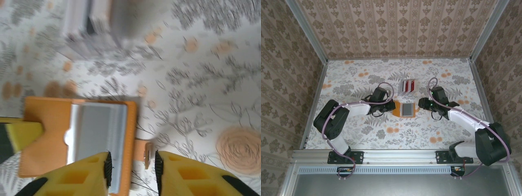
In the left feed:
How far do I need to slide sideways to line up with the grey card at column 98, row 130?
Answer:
Approximately 4.1 cm left.
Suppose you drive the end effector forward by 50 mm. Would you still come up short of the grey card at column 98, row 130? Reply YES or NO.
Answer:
YES
